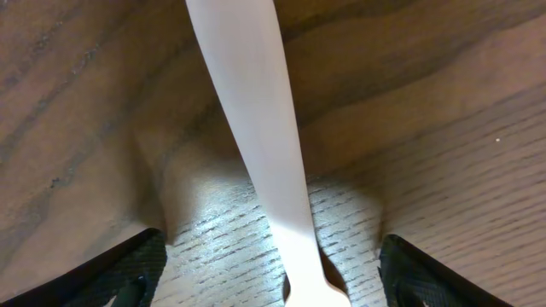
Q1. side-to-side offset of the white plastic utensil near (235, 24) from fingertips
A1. left 9 mm

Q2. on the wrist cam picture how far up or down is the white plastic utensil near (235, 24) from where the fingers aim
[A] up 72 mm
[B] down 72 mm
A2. [A] up 72 mm

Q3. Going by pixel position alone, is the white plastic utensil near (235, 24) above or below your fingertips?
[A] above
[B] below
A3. [A] above

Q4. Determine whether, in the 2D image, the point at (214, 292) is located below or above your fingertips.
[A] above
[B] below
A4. [B] below

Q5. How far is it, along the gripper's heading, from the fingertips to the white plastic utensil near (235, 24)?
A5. 10 mm

